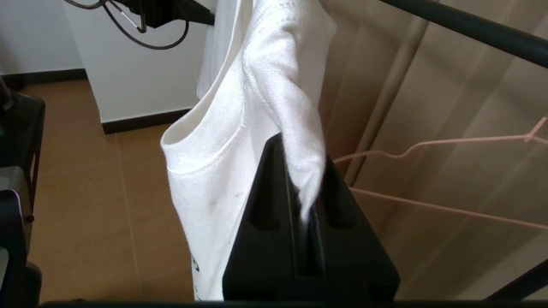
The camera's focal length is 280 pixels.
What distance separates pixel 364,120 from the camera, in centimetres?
About 88.3 centimetres.
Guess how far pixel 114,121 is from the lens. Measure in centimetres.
About 191.6 centimetres.
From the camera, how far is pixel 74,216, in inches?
About 57.2 inches.
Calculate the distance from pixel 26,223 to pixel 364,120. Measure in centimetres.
About 83.7 centimetres.
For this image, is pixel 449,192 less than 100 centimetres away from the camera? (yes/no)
Yes.
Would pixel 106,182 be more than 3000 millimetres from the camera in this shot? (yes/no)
No.
